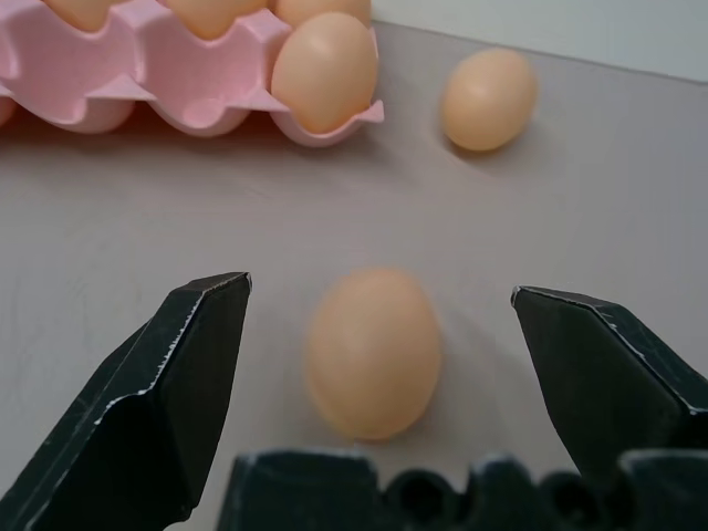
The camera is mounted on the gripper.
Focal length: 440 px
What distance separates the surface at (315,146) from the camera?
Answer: I'd say 184 millimetres.
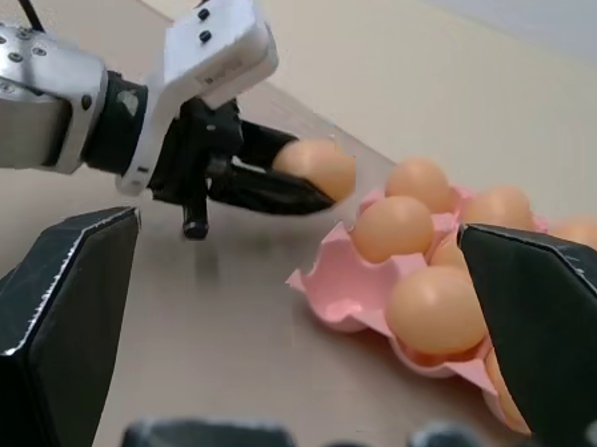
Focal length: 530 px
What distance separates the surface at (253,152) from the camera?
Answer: I'd say 301 millimetres.
